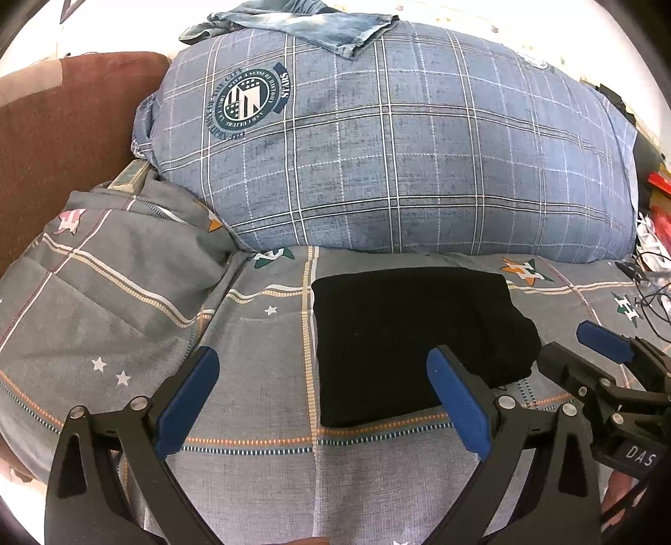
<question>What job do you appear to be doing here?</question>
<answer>Folding or handling a black cloth item</answer>
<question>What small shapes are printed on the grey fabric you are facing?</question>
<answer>Stars</answer>
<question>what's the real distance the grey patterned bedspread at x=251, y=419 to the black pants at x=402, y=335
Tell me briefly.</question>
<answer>I get 15.3 centimeters.</answer>
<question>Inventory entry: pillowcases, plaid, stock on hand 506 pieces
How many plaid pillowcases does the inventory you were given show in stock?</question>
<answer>The inventory shows 506 pieces in stock.</answer>
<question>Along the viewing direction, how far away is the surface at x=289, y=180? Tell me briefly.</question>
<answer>39.2 centimeters, roughly.</answer>
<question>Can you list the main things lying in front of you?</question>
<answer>A pillow, a bedspread and a folded black cloth</answer>
